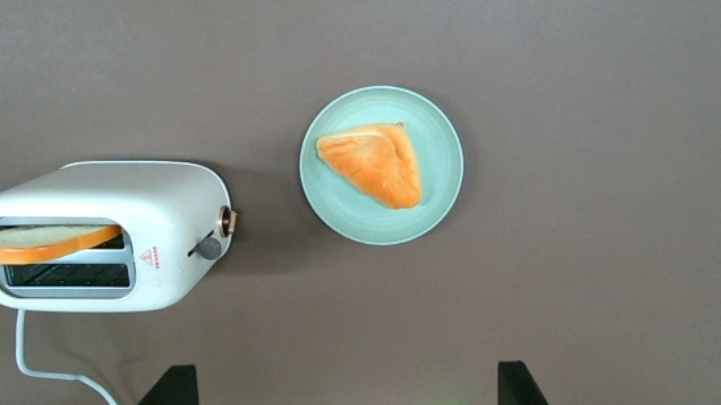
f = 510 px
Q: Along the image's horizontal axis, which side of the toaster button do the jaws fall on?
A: right
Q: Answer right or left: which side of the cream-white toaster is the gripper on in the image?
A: right
